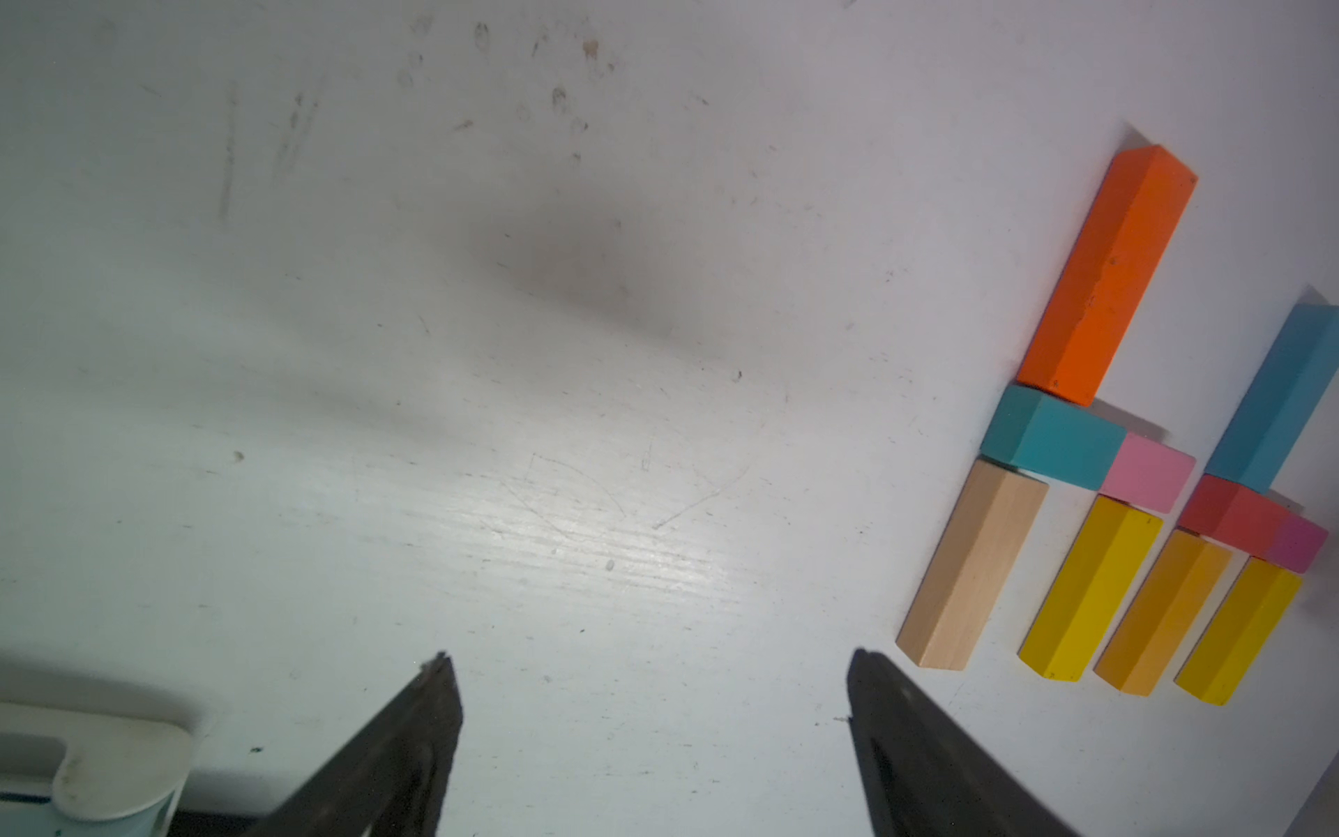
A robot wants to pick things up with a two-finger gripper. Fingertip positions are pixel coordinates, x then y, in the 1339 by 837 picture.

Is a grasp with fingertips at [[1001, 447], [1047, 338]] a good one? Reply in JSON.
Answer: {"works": false, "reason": "too_narrow"}

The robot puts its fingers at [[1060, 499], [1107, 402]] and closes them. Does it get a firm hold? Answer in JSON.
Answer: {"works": true}

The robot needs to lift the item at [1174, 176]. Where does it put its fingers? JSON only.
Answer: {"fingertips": [[1045, 511], [1105, 382]]}

